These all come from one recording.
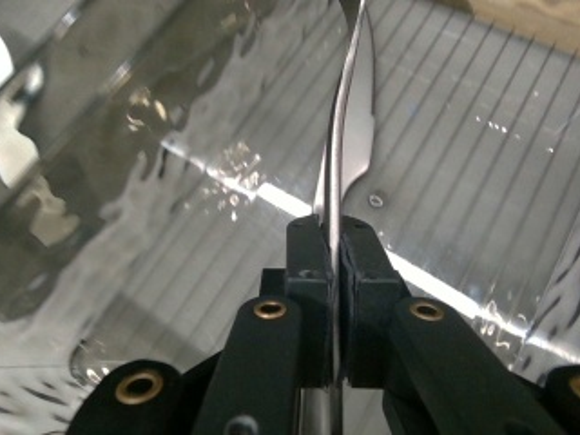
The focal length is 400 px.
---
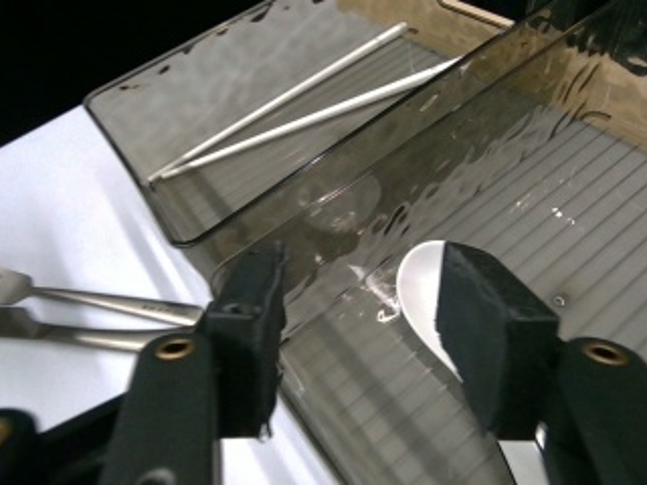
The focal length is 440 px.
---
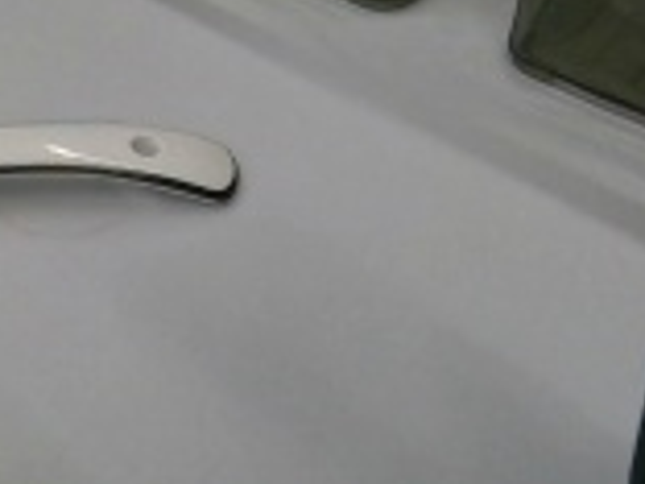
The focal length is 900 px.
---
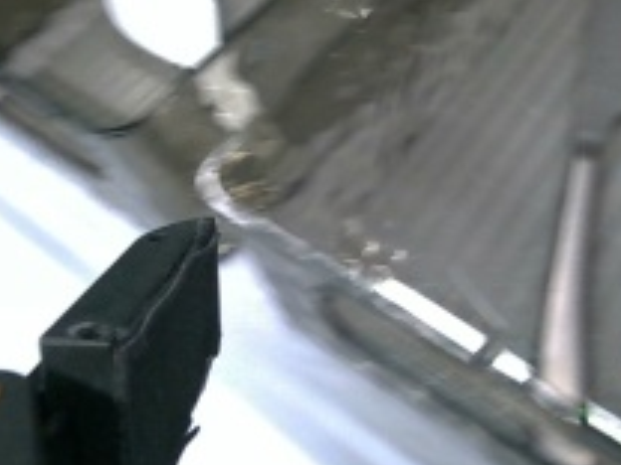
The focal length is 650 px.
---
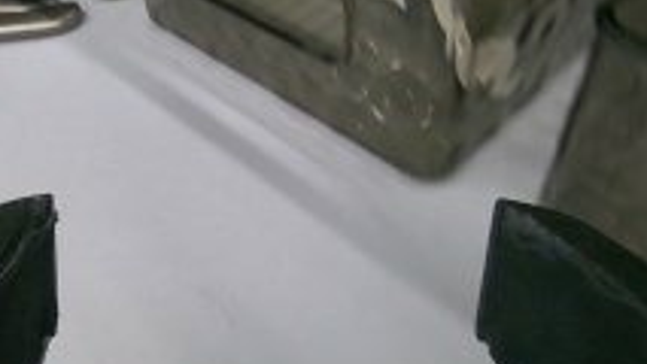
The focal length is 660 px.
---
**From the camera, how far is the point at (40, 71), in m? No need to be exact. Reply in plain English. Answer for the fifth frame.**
The scene depth at the point at (40, 71) is 0.26 meters.

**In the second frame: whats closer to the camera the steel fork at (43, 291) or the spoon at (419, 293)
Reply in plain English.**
Of the steel fork at (43, 291) and the spoon at (419, 293), the shallower in depth is the spoon.

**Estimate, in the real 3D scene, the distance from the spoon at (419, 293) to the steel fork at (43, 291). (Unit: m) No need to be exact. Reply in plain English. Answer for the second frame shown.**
Measured point to point, the spoon at (419, 293) and the steel fork at (43, 291) are 0.24 meters apart.

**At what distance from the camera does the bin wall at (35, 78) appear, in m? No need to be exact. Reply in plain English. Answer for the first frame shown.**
The camera sees the bin wall at (35, 78) at a depth of 0.21 meters.

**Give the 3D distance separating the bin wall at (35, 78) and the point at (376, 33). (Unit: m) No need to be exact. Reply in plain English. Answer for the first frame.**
The Euclidean distance from the bin wall at (35, 78) to the point at (376, 33) measures 0.18 meters.

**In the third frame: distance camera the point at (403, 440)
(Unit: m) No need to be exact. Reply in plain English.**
The z-distance from the camera to the point at (403, 440) is 0.16 meters.

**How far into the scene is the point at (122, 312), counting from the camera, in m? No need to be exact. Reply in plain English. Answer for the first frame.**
The distance from the camera to the point at (122, 312) is 0.17 meters.

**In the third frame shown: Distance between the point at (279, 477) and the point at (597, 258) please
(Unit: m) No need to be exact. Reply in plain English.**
The point at (597, 258) lies at a distance from the point at (279, 477) of about 0.07 meters.

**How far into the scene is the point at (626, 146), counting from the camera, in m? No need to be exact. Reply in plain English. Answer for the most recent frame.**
Judging by eye, the point at (626, 146) is 0.16 meters from the camera.

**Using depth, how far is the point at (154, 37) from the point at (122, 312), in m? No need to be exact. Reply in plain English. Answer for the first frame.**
The distance of the point at (154, 37) from the point at (122, 312) is about 0.14 meters.

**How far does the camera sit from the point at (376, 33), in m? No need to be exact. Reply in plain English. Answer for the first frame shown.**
From where the picture was taken, the point at (376, 33) is about 0.21 meters away.

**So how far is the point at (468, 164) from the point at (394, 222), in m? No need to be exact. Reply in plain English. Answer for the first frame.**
Straight-line distance, the point at (468, 164) to the point at (394, 222): 0.04 meters.

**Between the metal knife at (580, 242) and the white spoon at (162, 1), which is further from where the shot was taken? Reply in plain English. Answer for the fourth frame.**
Of the two, the white spoon at (162, 1) and the metal knife at (580, 242), the farther is the white spoon.

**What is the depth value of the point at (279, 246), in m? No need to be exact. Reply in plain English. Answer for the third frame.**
Along the camera's viewing axis, the point at (279, 246) is 0.18 meters out.

